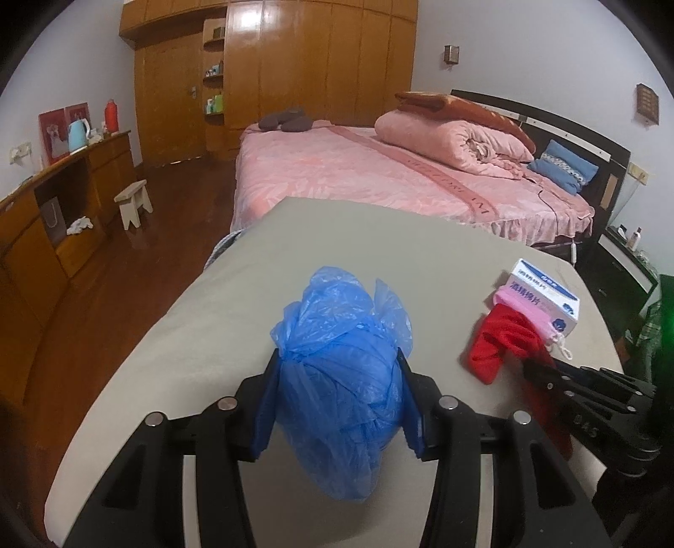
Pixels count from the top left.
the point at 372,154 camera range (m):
0.946
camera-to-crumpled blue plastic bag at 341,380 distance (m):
0.091
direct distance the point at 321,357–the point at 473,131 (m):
1.156
